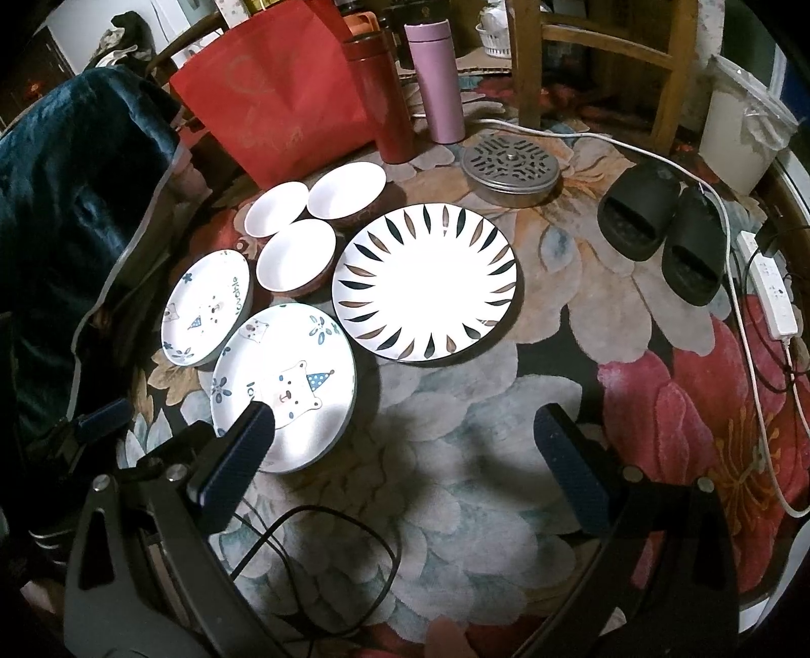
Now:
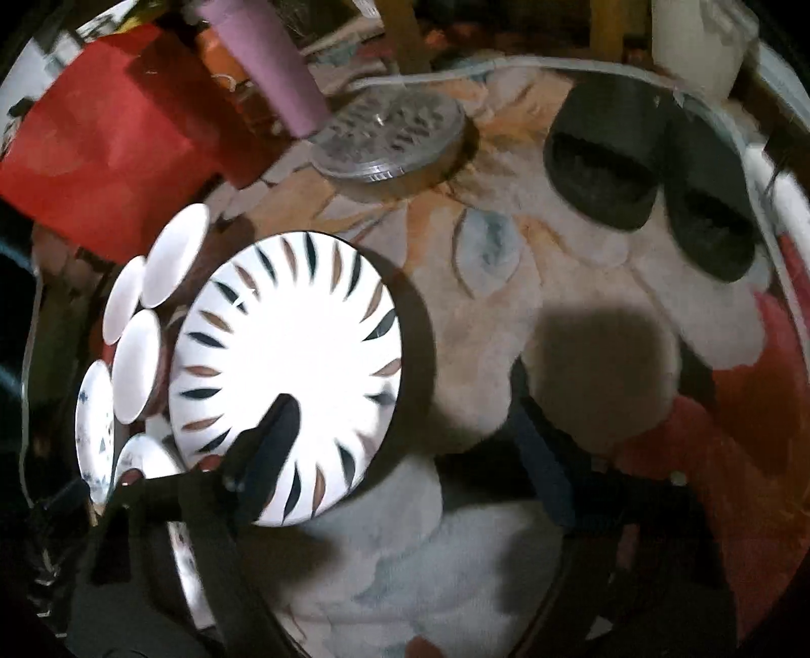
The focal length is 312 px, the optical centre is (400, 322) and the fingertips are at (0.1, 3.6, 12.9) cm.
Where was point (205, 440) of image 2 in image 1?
[356, 314]
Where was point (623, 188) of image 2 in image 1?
[641, 237]
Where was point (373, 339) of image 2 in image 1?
[495, 274]
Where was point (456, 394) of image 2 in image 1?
[532, 315]
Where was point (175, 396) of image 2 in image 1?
[337, 281]
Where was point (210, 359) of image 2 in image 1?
[368, 265]
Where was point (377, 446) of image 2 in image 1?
[490, 329]
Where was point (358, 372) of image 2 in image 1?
[482, 290]
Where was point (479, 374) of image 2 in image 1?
[544, 308]
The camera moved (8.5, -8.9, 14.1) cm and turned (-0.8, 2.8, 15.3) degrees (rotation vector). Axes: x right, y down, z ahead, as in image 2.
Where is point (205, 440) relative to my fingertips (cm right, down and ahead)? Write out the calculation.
Same point in image 1: (356, 314)
Lens distortion: too large to triangulate
Depth by eye ≈ 19.3 cm
Right of the camera ≈ -14.9 cm
Down from the camera ≈ 9.1 cm
Offset = (right, down, depth) - fingertips = (-14.9, 9.1, 19.3) - (0.1, 3.6, 12.9) = (-15.0, 5.5, 6.4) cm
Between the fingers? no
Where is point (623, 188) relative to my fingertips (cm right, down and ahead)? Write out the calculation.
Same point in image 1: (641, 237)
Lens distortion: too large to triangulate
Depth by eye ≈ 17.0 cm
Right of the camera ≈ 16.5 cm
Down from the camera ≈ -9.9 cm
Offset = (right, down, depth) - fingertips = (16.5, -9.9, 17.0) - (0.1, 3.6, 12.9) = (16.4, -13.5, 4.1) cm
Between the fingers? no
